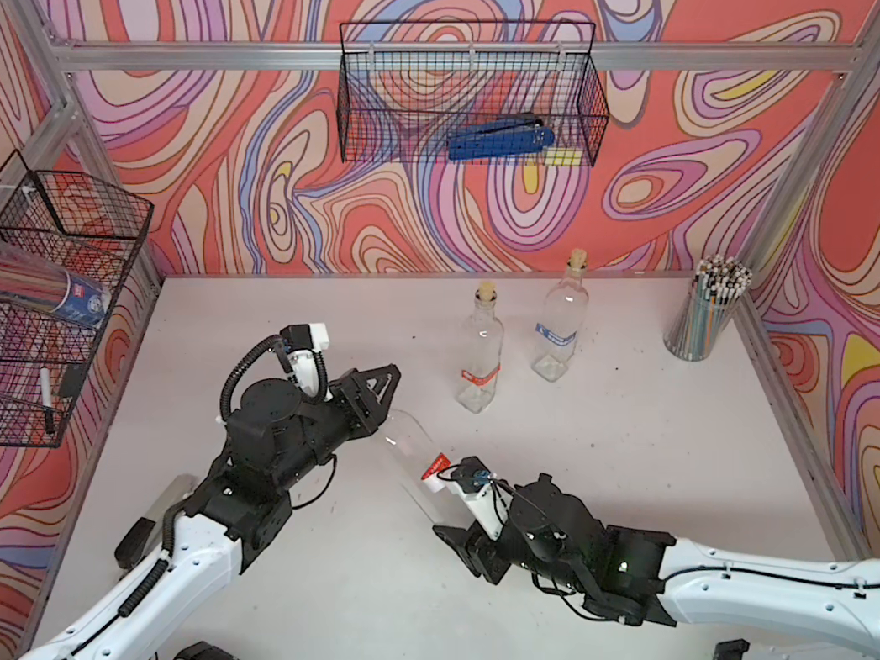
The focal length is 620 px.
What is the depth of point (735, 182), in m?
1.11
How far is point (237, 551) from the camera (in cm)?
55.2
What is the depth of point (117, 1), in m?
0.86
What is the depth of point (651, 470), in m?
0.98
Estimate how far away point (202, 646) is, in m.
0.69
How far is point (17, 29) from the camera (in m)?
0.85
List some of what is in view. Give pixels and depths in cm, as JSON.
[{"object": "metal cup with pencils", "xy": [692, 334], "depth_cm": 105.7}, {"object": "blue tool in basket", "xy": [502, 138], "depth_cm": 92.2}]
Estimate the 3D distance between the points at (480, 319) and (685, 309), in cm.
39.5
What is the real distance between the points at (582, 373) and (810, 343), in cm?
39.5
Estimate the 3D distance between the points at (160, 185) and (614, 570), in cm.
96.1
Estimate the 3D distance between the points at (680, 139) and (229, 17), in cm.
73.9
